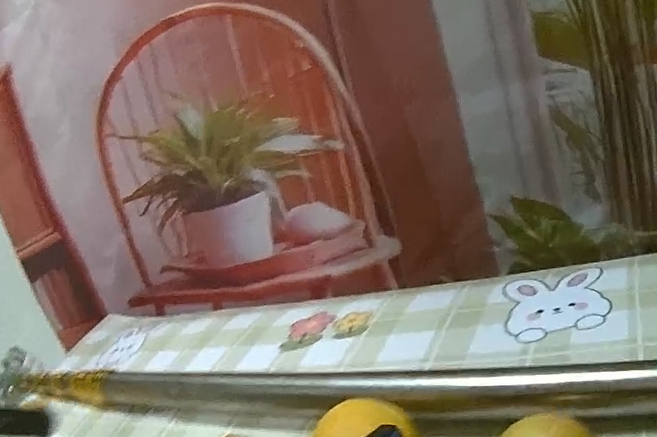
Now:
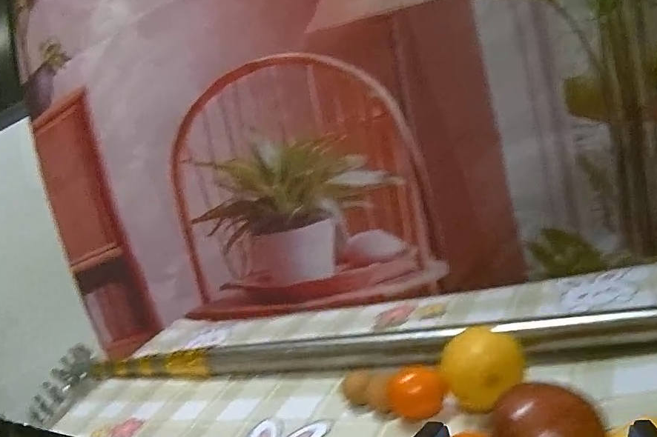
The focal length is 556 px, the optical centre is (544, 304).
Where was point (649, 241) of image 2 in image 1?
[642, 213]
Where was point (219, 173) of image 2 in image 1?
[144, 146]
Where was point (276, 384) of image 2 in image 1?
[164, 429]
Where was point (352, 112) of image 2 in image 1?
[278, 67]
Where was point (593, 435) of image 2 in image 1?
out of view
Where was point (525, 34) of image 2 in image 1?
out of view
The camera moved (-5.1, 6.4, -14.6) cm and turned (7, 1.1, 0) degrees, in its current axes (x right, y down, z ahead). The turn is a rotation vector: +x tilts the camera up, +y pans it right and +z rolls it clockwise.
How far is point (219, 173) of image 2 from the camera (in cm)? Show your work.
Same point in image 1: (144, 146)
Lens distortion: too large to triangulate
Estimated depth ~ 76.9 cm
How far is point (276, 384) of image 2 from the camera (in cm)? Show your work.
Same point in image 1: (164, 429)
Lens distortion: too large to triangulate
Estimated depth ~ 47.8 cm
